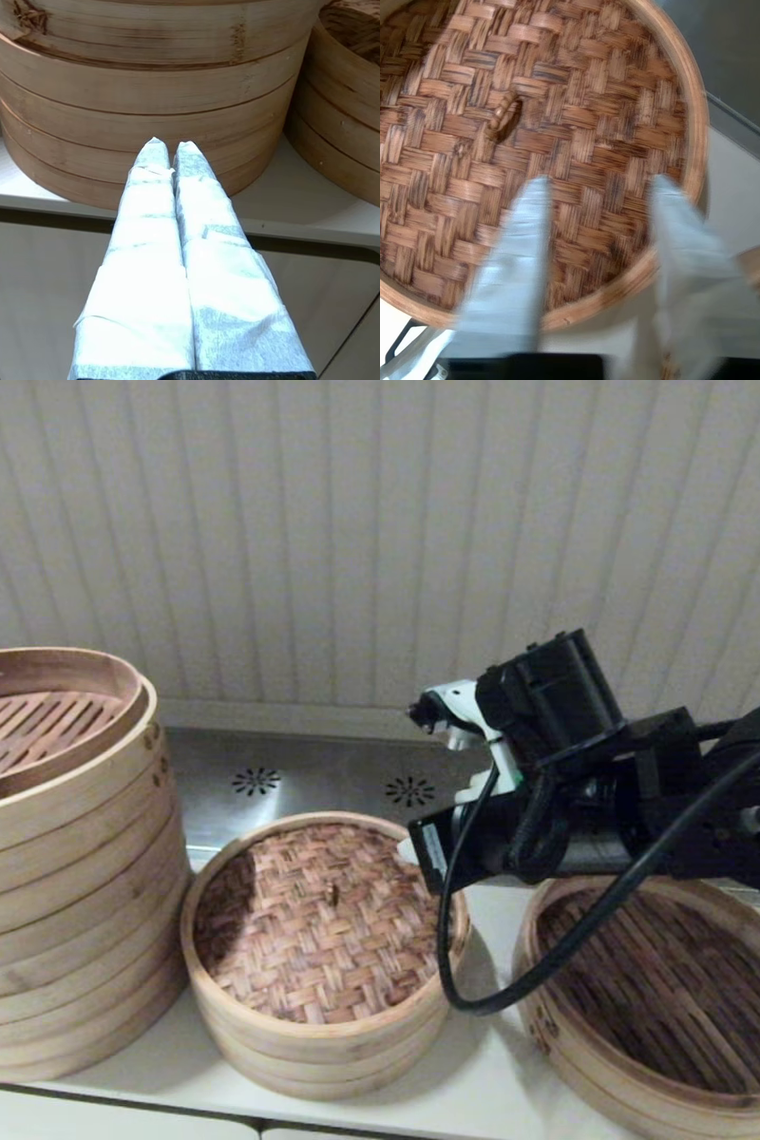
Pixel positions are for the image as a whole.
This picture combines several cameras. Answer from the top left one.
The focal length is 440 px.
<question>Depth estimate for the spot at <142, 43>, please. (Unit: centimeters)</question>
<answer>24.5 centimeters</answer>
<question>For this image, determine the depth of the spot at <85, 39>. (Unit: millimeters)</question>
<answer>243 millimeters</answer>
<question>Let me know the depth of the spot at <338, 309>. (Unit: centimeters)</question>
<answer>45.1 centimeters</answer>
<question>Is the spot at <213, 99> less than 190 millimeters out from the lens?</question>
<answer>Nope</answer>
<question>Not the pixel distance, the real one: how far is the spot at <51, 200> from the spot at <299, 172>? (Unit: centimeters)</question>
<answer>21.8 centimeters</answer>
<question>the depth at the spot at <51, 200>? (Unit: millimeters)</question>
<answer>347 millimeters</answer>
